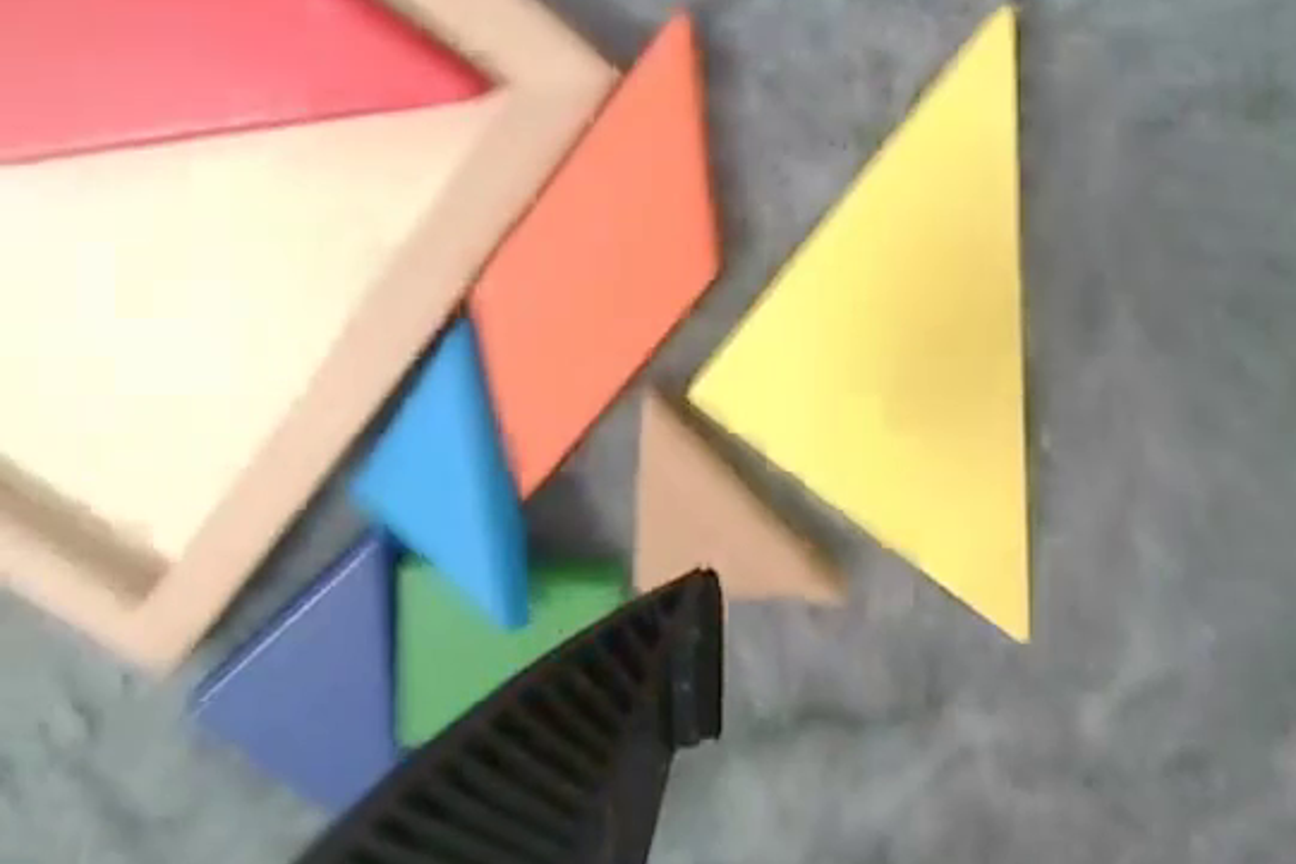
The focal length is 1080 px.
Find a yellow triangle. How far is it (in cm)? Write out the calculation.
Pixel: (870, 374)
Endpoints: (740, 328), (1022, 322)
Size in the image = √((1022 - 740)² + (328 - 322)²) = 282 px
Actual size ≈ 4.1 cm
Depth = focal length · actual size / size in the image = 1080 · 4.1 / 282 = 15.7 cm
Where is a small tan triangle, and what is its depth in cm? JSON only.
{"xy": [700, 515], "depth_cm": 17.2}
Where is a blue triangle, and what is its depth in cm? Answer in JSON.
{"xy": [434, 482], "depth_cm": 16.2}
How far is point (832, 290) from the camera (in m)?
0.155
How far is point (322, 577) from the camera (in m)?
0.176
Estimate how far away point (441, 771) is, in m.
0.091
